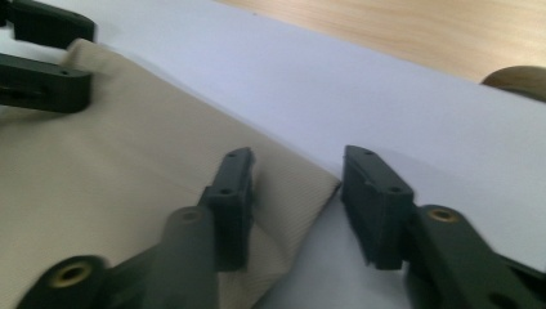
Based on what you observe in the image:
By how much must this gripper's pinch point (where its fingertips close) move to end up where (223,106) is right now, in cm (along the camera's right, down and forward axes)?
(-3.0, -2.7, 0.6)

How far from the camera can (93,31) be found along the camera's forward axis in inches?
6.69

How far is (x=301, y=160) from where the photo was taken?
94mm

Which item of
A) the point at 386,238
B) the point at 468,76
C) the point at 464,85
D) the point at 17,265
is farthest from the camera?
the point at 468,76

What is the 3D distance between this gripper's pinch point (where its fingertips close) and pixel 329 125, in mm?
25

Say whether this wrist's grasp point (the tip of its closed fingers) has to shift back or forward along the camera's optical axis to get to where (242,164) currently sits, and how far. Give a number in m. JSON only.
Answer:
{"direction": "back", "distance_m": 0.028}

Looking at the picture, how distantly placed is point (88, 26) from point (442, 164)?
20.2 cm

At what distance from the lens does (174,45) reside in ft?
0.53

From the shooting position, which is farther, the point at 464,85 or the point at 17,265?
the point at 464,85

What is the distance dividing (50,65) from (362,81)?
0.14m

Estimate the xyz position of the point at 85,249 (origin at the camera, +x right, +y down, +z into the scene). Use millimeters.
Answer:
(-62, 32, 92)

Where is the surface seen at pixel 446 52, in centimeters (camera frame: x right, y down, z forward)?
(10.0, -5.9, 16.0)

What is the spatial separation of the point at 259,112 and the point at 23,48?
0.591 ft

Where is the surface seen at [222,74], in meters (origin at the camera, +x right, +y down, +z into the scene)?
(-0.026, -0.041, 0.143)

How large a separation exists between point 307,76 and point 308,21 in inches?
3.06

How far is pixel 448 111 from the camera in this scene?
0.12 m

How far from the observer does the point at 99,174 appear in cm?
10.6

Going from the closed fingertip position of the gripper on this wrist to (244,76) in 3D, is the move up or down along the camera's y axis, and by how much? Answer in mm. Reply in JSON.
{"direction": "up", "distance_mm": 45}

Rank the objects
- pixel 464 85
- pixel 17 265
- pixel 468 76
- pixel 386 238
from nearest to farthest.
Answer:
pixel 386 238
pixel 17 265
pixel 464 85
pixel 468 76

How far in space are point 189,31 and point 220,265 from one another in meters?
0.14

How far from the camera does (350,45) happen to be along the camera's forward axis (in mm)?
141

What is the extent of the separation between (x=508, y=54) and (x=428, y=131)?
92 millimetres

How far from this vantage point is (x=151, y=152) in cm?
11.1

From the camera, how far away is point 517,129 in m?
0.11

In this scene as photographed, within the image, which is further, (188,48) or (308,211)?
(188,48)

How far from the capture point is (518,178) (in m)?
0.10

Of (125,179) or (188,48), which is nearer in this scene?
(125,179)
